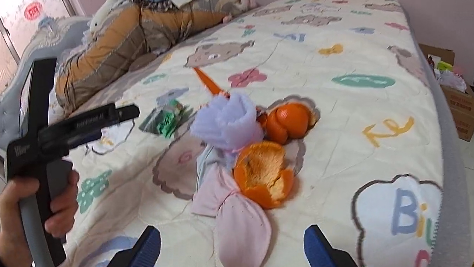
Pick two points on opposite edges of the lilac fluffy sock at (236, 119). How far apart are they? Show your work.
Real size ≈ 6.3 cm
Opposite edges: (208, 145), (254, 103)
Apparent size = √((254 - 208)² + (145 - 103)²) = 62 px
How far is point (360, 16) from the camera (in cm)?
60.0
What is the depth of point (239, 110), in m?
0.21
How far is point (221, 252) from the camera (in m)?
0.19
